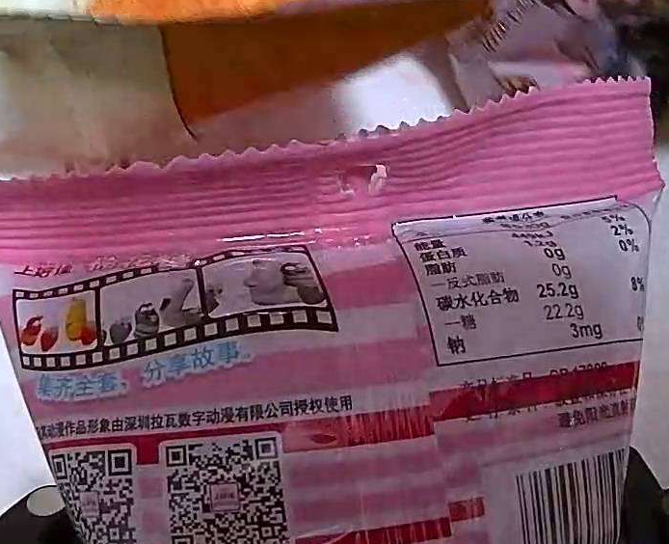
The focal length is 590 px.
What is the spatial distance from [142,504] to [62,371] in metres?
0.019

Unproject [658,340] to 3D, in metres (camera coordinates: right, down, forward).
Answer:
(0.087, 0.020, 0.142)

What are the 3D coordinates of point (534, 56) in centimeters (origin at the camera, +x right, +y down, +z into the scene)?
(4.1, -4.5, 11.2)

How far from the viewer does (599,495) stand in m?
0.069

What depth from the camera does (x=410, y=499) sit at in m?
0.066

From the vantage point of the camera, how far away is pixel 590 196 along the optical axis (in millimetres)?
88

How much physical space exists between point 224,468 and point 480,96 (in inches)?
3.92

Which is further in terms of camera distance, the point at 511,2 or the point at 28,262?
the point at 511,2

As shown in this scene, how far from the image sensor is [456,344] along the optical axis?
0.234ft

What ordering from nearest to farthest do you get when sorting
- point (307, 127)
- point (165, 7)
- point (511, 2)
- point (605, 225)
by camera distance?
point (165, 7) → point (605, 225) → point (511, 2) → point (307, 127)

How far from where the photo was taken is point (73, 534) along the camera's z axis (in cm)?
7.2

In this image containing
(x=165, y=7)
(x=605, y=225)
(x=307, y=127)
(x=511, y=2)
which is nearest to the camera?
(x=165, y=7)

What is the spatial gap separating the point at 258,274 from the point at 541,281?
0.122 feet

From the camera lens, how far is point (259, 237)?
0.076m

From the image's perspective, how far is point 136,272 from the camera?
70mm

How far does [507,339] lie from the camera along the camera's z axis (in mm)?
72

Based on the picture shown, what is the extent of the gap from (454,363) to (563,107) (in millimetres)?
46

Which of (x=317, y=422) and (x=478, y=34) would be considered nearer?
(x=317, y=422)

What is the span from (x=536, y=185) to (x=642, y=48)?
2.14 inches

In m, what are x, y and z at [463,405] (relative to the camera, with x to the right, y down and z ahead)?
(0.015, 0.016, 0.069)

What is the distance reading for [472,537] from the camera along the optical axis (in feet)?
0.214

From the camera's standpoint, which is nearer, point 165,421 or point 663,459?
point 165,421

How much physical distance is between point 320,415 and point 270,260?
0.020 metres
